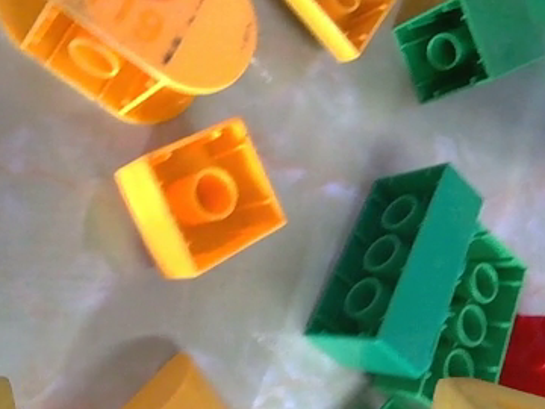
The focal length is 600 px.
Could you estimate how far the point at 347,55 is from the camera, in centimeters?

18.7 centimetres

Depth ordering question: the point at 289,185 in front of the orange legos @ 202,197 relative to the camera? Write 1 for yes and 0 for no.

0

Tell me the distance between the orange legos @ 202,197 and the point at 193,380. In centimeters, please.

4.5 centimetres

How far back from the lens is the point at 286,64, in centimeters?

19.9 centimetres

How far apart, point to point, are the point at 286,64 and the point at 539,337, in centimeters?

13.2 centimetres

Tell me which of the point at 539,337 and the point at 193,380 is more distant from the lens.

the point at 539,337

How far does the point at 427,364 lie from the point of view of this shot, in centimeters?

17.2 centimetres

